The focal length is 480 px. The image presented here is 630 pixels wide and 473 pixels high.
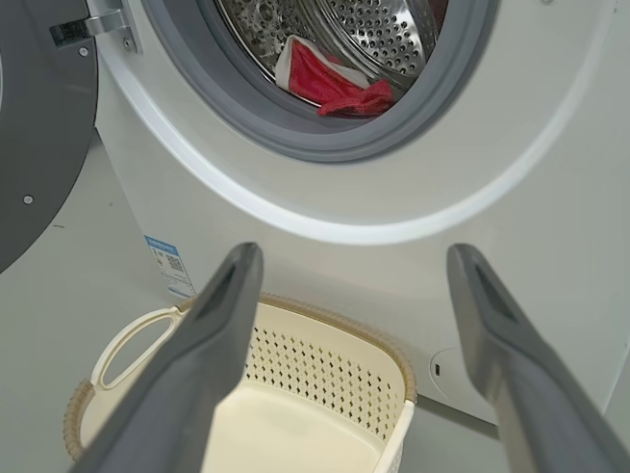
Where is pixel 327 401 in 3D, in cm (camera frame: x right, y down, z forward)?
(1.3, 17.5, 51.2)

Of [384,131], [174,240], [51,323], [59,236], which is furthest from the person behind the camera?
[59,236]

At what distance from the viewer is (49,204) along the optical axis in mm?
424

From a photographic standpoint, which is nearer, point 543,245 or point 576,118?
point 576,118

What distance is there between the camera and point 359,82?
484 millimetres

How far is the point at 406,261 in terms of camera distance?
393 mm

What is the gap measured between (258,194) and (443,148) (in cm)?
20.6

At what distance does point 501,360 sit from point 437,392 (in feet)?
1.445

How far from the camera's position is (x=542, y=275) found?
332 millimetres

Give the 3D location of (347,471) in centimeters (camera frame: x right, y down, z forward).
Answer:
(3.2, 22.6, 46.6)

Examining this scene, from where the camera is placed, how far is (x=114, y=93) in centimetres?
47.9

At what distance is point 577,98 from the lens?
25.5cm

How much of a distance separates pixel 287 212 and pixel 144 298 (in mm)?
365

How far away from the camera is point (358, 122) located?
37.7cm

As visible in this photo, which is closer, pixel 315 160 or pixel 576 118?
pixel 576 118

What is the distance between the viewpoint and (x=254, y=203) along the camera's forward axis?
475 millimetres

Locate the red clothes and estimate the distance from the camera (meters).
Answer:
(337, 88), 0.470 meters

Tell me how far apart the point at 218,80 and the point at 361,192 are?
0.549 ft
